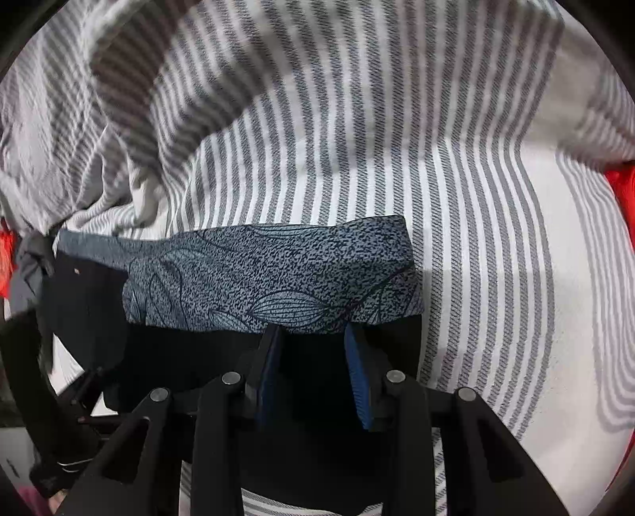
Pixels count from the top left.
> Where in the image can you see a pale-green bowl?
No pale-green bowl visible
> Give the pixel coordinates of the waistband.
column 278, row 278
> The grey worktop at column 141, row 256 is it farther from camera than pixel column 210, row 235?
Not in this picture
